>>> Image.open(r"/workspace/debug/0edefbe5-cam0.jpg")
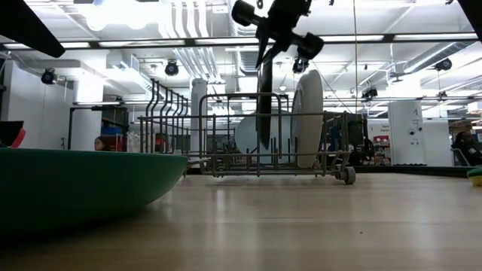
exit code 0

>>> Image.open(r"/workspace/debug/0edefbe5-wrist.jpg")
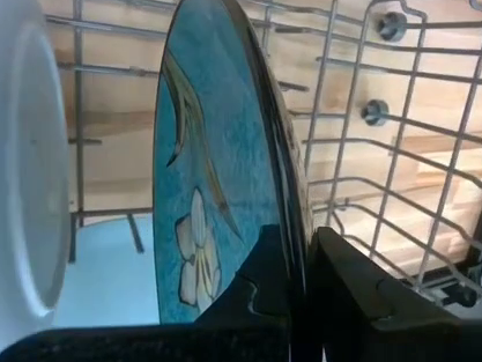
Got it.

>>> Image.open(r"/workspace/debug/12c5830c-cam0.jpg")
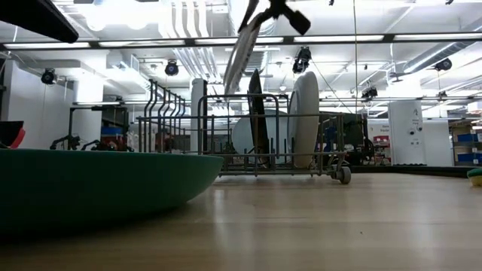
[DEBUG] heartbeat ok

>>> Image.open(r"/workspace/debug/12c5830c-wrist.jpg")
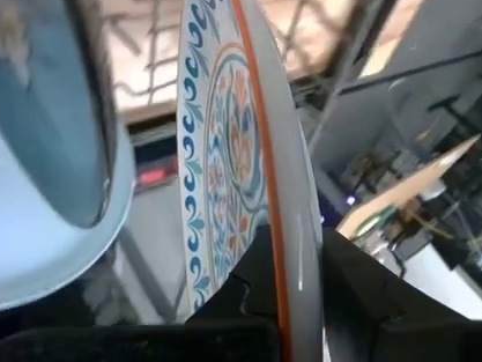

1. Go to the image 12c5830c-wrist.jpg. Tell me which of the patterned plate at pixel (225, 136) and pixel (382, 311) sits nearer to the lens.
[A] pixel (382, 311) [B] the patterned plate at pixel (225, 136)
A
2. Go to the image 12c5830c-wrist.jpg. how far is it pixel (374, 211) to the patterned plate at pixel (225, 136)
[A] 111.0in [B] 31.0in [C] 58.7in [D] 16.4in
A
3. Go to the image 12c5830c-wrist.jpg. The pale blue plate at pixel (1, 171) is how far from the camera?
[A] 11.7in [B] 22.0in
A
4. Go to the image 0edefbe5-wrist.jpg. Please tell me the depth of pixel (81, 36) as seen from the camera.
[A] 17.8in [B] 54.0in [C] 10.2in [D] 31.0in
C
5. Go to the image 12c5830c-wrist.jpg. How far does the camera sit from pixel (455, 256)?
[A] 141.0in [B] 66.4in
A
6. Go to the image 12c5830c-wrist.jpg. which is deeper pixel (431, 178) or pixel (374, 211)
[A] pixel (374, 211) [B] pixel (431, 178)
B
